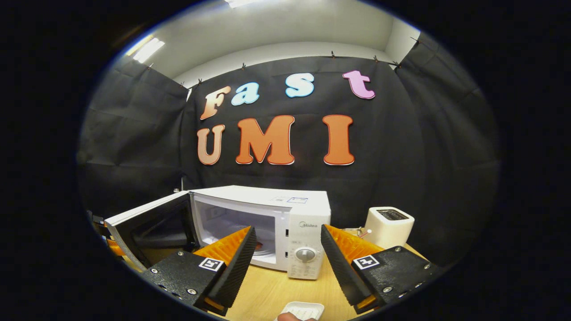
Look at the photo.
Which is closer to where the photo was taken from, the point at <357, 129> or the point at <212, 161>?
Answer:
The point at <357, 129>.
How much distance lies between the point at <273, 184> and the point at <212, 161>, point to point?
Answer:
Around 44.9 centimeters.
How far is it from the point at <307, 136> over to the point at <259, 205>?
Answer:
Around 51.8 centimeters.
